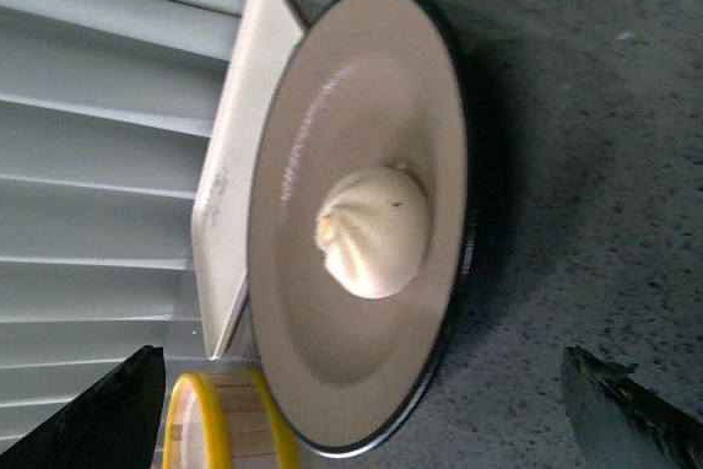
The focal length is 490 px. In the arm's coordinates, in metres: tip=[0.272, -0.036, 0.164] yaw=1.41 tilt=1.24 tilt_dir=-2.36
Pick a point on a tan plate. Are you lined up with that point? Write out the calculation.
Tan plate: pixel (368, 95)
Where the gripper would land if it went straight down: (654, 344)
Offset right in the image: about -0.121 m
Offset up in the image: about 0.112 m
Image right, in the arm's axes = (cos(yaw), sin(yaw)) = (cos(1.41), sin(1.41)) = (0.160, 0.987)
Image up, in the arm's axes = (-sin(yaw), cos(yaw)) = (-0.987, 0.160)
Move = offset right * image right + offset up * image up = -0.121 * (0.160, 0.987) + 0.112 * (-0.987, 0.160) = (-0.130, -0.102) m
New position = tip + move = (0.272, -0.036) + (-0.130, -0.102) = (0.142, -0.138) m
Length of the move = sqrt((-0.130)^2 + (-0.102)^2) = 0.165 m
Lined up (within 0.02 m)? 0.165 >= 0.02, so no
